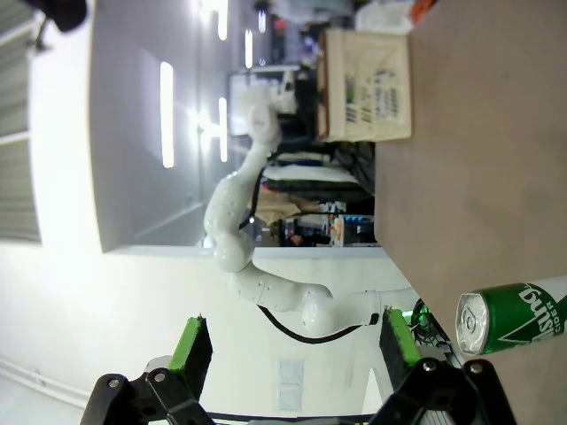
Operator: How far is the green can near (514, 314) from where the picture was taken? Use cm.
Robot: 17.0 cm
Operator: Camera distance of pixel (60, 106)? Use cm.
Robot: 169.2 cm
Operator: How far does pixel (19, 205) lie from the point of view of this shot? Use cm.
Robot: 218.1 cm
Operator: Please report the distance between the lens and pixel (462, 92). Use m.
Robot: 0.434 m
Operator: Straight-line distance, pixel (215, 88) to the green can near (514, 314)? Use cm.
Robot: 404.6 cm
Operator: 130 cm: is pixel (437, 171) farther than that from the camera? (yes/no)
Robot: No
